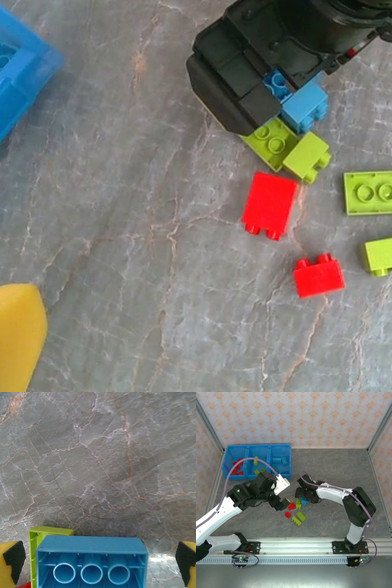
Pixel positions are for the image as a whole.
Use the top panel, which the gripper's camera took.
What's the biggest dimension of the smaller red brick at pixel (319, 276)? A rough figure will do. About 3 cm.
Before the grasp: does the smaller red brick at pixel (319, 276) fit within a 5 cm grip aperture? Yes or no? Yes.
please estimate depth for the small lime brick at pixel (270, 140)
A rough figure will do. About 35 cm.
